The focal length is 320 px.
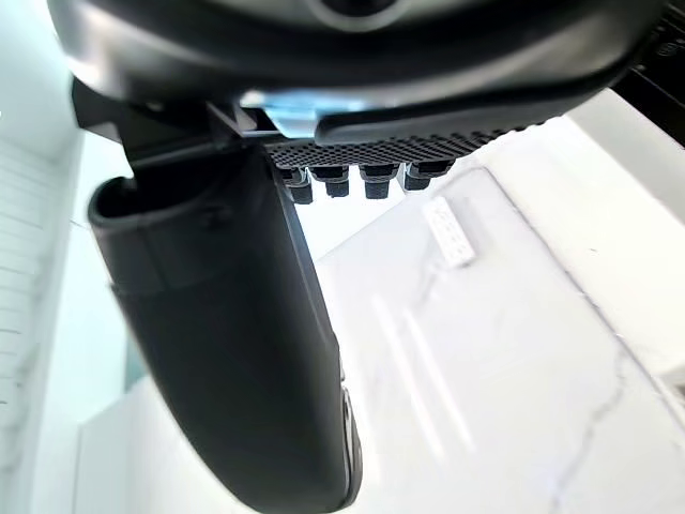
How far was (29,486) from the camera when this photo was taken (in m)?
1.098

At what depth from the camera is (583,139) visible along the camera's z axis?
32.7cm

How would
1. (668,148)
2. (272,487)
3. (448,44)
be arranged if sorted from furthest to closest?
1. (668,148)
2. (272,487)
3. (448,44)

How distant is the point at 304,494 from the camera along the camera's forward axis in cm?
7.4

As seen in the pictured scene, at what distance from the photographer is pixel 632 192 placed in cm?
29.2

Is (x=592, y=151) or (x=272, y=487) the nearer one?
(x=272, y=487)

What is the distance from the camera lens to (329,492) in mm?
76

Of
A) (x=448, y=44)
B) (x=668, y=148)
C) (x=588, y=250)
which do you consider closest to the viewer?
(x=448, y=44)

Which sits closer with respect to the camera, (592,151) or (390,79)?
(390,79)

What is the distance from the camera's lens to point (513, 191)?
747 mm

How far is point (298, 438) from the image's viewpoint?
6.6 centimetres

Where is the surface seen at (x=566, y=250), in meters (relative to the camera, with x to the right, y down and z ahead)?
(0.398, -0.021, 0.586)

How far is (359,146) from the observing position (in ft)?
0.260

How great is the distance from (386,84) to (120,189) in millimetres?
45

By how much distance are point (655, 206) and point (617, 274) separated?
20.1 cm

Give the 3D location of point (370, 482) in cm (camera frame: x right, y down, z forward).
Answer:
(5.6, 54.3, 79.2)

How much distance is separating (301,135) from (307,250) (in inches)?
0.94

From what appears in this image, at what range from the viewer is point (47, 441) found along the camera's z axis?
118.2cm

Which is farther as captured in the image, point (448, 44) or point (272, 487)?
point (272, 487)

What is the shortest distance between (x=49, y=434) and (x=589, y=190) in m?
1.794

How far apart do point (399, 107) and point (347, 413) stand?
72 mm

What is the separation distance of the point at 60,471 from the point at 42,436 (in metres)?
0.149

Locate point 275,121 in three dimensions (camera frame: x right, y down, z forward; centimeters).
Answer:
(-1.3, -2.6, 6.0)
